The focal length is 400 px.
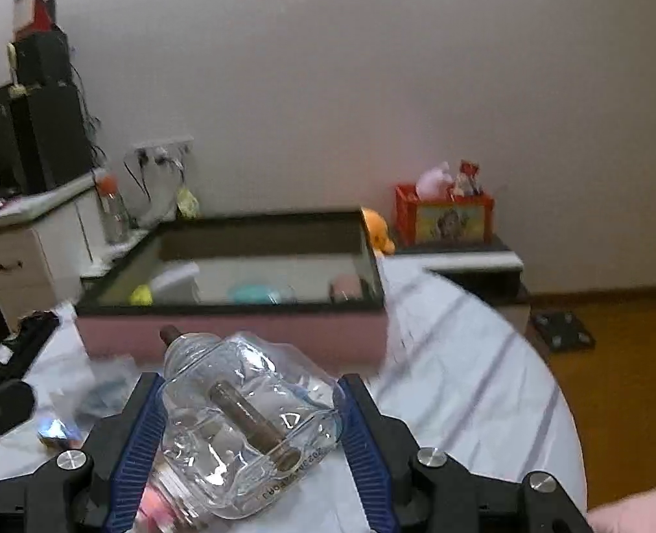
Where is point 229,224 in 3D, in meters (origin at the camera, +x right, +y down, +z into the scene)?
(-0.129, -0.056, 0.514)

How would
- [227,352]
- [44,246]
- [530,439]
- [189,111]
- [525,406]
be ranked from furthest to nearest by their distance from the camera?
[189,111] → [44,246] → [525,406] → [530,439] → [227,352]

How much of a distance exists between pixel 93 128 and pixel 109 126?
2.95 inches

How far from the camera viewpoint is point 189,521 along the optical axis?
0.575 ft

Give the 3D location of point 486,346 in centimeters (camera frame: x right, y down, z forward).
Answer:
(14.2, 6.8, 33.0)

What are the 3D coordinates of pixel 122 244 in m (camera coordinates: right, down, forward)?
(-0.748, -0.086, 1.328)

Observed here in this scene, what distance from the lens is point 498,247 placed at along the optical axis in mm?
1296

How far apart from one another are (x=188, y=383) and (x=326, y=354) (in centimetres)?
22.4

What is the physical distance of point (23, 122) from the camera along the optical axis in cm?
95.5

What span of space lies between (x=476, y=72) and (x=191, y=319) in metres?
1.415

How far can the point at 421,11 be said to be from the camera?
3.929ft

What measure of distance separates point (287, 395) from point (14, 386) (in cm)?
11.2

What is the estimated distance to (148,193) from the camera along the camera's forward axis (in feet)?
4.640

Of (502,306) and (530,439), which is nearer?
(530,439)

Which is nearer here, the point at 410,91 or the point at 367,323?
the point at 367,323

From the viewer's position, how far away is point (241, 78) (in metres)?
1.275

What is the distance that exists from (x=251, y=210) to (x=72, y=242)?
665 millimetres

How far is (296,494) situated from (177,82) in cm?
142.0

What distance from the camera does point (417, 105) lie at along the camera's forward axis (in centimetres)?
134.2

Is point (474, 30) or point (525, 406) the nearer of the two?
point (525, 406)

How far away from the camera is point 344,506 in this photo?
199mm

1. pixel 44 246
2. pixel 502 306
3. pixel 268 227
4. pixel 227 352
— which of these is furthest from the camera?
pixel 502 306

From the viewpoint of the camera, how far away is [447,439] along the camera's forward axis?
240mm
